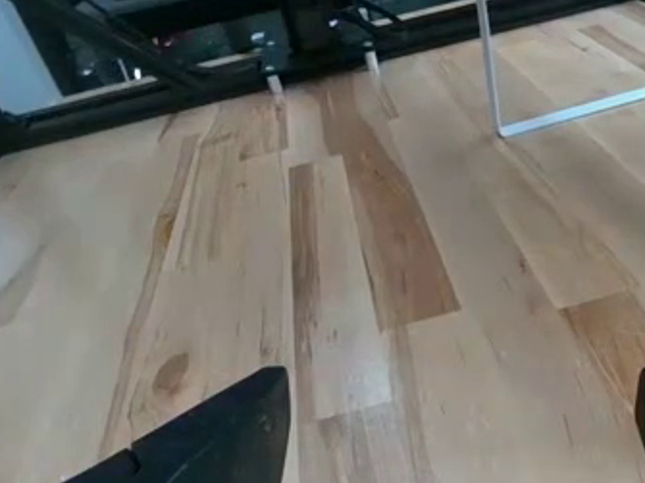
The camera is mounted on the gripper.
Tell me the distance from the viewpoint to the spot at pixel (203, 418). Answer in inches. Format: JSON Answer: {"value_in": 3.3}
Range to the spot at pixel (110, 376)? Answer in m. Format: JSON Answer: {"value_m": 0.347}
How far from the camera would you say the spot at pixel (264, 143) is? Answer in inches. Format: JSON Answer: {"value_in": 22.8}
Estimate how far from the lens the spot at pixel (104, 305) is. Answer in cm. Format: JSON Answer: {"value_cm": 41.3}
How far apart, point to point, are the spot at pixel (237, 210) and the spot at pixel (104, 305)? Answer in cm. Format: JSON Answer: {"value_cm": 11.6}
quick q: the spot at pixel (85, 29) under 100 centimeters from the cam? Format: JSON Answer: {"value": true}
